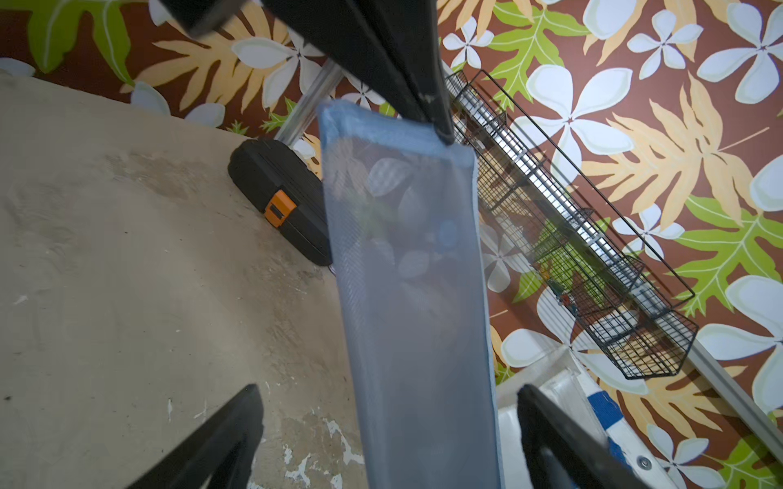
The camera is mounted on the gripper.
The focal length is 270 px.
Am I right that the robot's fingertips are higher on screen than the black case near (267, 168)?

No

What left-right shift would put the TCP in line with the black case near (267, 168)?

Left 20.4 centimetres

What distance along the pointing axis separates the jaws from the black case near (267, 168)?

39.0 centimetres

